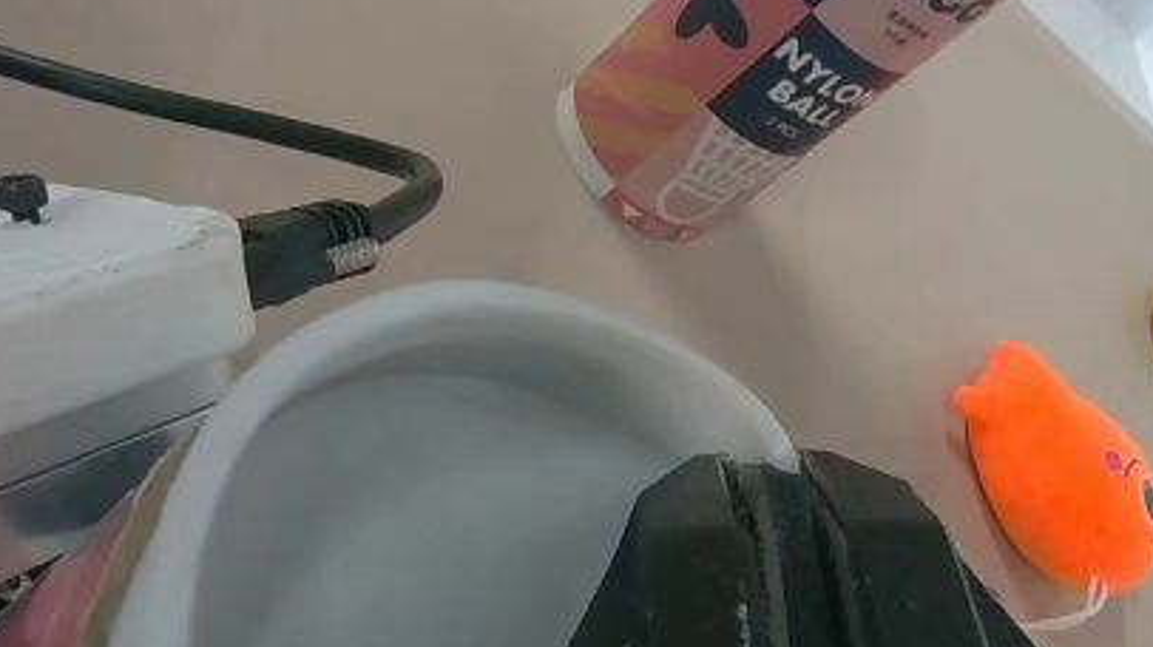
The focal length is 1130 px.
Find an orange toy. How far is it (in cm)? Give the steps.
Pixel: (1069, 483)
Endpoints: (990, 361), (1135, 588)
Span in the image = √((1135 − 990)² + (588 − 361)²) = 269 px
Real span ≈ 9.9 cm
Distance = focal length × real span / span in the image = 1130 × 9.9 / 269 = 41.6 cm
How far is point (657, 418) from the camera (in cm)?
10.7
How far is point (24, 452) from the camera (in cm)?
11.0
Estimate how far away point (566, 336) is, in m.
0.104
